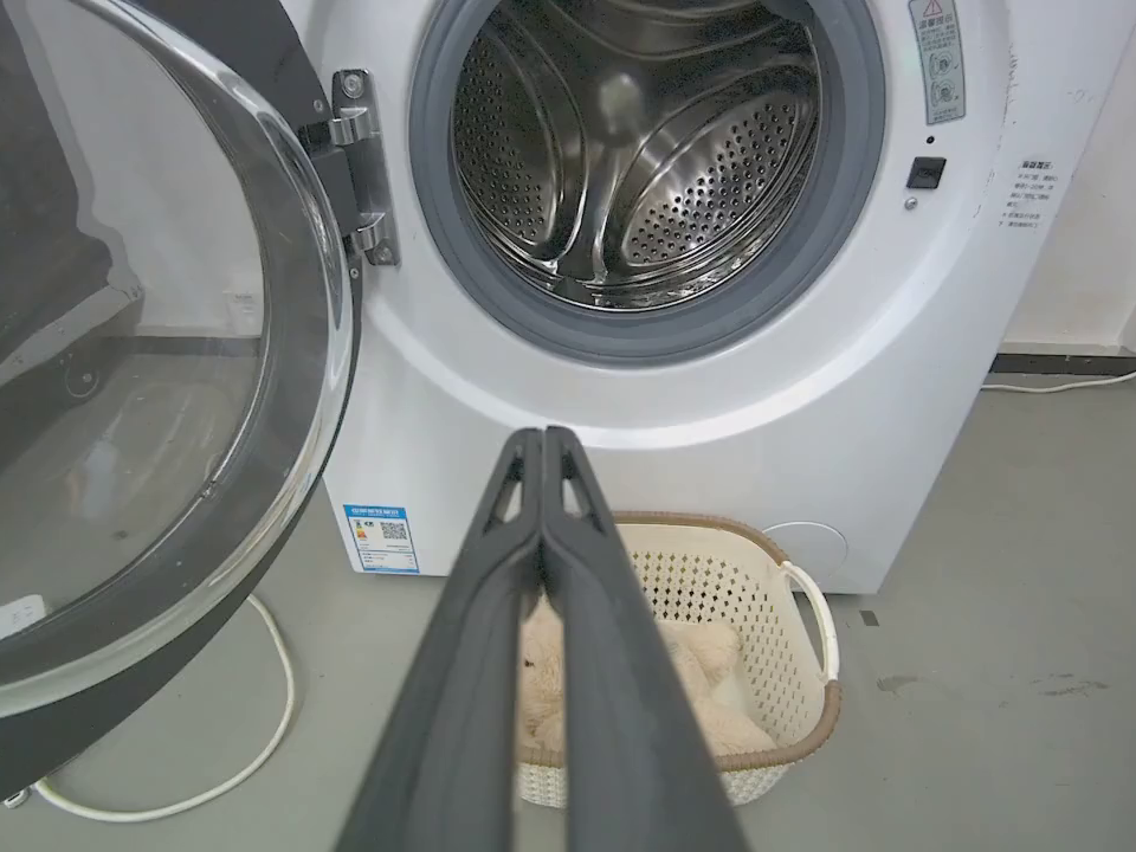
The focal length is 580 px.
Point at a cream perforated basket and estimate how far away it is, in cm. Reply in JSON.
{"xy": [712, 566], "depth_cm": 60.1}
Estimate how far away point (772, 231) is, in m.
0.476
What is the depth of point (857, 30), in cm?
36.1
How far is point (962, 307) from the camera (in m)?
0.445
